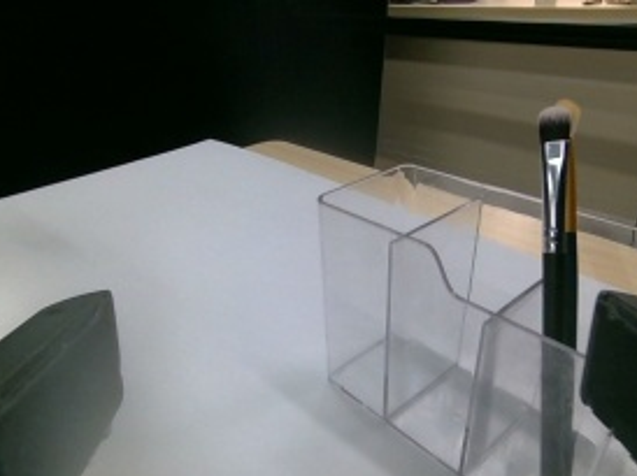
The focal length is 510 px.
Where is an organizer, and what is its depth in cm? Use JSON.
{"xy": [438, 347], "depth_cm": 18.5}
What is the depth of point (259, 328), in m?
0.301
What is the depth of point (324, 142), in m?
1.306
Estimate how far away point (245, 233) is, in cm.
41.2
